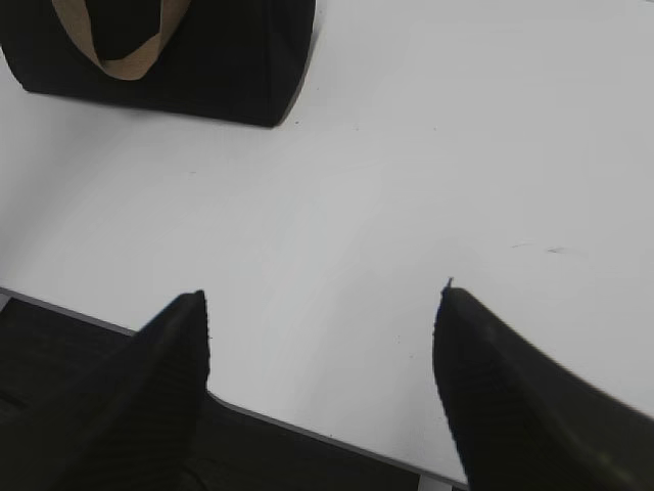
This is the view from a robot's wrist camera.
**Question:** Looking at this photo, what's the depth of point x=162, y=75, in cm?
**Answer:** The depth is 42.1 centimetres.

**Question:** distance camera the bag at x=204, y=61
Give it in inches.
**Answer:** It's roughly 15.9 inches from the lens.

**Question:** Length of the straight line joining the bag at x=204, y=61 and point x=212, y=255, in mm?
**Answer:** roughly 158 millimetres

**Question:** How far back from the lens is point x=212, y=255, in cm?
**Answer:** I'd estimate 37.0 centimetres.

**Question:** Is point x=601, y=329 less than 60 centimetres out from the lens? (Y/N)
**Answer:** Y

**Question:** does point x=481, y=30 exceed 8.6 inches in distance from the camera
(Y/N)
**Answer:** Y

